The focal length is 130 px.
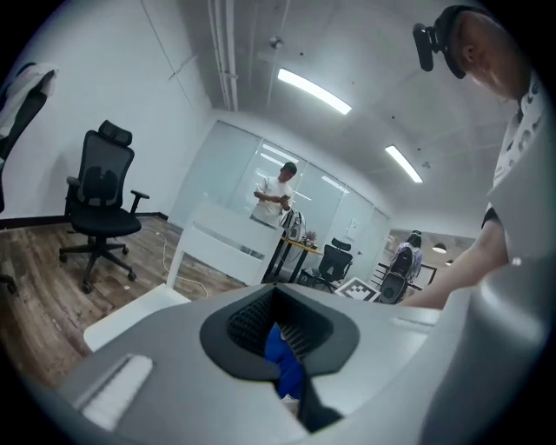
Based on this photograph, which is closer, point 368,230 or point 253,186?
point 253,186

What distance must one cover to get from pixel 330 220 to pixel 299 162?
148.8 centimetres

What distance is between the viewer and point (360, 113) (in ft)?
6.722

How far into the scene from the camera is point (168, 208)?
88.46 inches

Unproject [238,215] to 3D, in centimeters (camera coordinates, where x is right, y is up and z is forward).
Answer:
(-13.6, 1.4, 48.0)

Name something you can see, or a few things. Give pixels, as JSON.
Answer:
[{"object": "blue cloth", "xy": [280, 348]}]

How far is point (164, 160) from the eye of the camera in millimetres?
1686

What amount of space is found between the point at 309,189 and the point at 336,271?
69.42 inches

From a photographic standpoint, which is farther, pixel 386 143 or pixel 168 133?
pixel 386 143

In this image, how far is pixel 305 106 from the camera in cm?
248.8

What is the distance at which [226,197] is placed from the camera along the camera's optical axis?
2.486m

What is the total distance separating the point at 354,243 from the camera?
3.021 meters

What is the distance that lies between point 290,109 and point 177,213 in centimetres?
341.2

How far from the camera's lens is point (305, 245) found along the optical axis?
5.841 feet

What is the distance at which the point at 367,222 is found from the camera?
3075mm

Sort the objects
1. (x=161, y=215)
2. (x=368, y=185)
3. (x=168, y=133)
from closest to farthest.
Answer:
(x=168, y=133), (x=161, y=215), (x=368, y=185)

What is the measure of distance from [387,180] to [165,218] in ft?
18.790

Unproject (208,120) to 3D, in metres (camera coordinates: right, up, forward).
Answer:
(-1.456, 2.158, 2.272)
